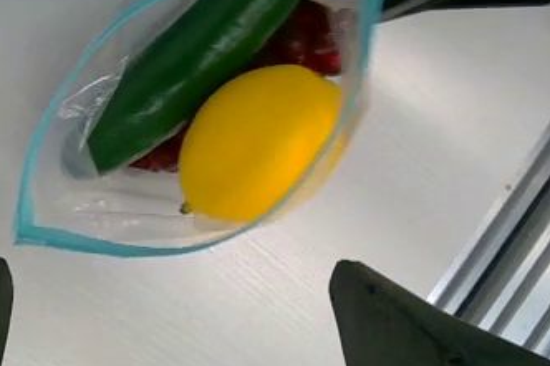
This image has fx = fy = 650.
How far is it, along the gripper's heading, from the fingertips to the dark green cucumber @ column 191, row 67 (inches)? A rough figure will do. Close to 6 inches.
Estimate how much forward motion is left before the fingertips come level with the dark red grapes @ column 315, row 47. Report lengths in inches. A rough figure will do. 7 inches along the approach axis.
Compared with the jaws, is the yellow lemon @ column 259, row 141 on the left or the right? From what I can see, right.
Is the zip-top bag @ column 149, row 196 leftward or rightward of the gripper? My answer: left.
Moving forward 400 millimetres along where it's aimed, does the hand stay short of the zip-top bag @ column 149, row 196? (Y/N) N
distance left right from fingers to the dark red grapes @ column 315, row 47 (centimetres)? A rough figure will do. 6 centimetres to the right, roughly.
